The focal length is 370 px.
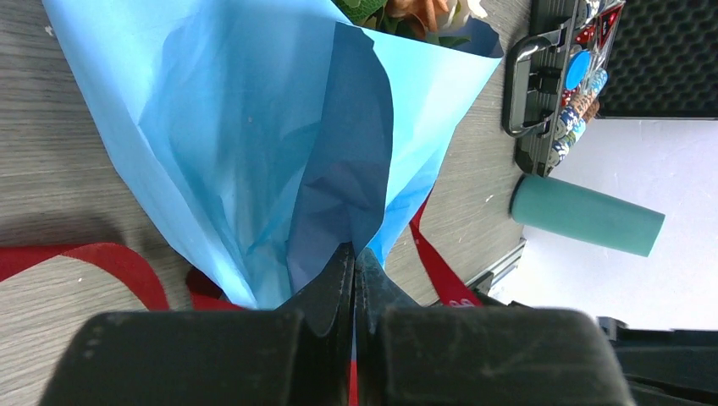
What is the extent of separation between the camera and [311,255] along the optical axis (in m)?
0.15

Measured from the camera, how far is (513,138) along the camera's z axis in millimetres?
558

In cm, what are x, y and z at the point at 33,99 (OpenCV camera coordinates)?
(-12.3, -3.9, 13.7)

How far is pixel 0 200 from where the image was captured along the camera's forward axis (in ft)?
0.46

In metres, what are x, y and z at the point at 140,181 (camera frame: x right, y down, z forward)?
(-0.085, -0.009, 0.142)

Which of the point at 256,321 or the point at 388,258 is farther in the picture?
the point at 388,258

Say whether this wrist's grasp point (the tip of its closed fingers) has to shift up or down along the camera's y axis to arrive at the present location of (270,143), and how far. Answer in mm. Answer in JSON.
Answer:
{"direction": "up", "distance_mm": 49}

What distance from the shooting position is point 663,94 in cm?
61.9

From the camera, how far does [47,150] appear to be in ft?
0.48

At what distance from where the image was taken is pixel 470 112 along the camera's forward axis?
41.8 cm

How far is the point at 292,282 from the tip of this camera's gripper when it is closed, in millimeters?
34

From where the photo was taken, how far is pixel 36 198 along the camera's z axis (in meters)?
0.15

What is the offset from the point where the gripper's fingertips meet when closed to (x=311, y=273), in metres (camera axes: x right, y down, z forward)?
(-0.017, 0.011, 0.004)

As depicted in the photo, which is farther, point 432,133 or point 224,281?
point 432,133

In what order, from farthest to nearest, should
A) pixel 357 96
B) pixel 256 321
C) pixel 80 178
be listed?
pixel 80 178
pixel 357 96
pixel 256 321

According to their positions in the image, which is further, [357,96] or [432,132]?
[432,132]

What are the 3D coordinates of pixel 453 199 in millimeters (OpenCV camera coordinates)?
(120, -6, 464)

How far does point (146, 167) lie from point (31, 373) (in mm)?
121

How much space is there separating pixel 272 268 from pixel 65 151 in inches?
3.90

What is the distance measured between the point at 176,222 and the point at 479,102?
1.231 ft

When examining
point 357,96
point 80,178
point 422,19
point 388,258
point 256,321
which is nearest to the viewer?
point 256,321

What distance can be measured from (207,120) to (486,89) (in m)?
0.35

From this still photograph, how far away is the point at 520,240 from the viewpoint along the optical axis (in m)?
0.85

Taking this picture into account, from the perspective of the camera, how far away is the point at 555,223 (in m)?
0.62

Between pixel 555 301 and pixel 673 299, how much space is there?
21.7 centimetres

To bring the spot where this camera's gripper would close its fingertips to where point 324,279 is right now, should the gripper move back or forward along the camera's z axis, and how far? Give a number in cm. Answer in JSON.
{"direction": "back", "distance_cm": 4.9}

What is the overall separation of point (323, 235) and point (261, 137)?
0.233 feet
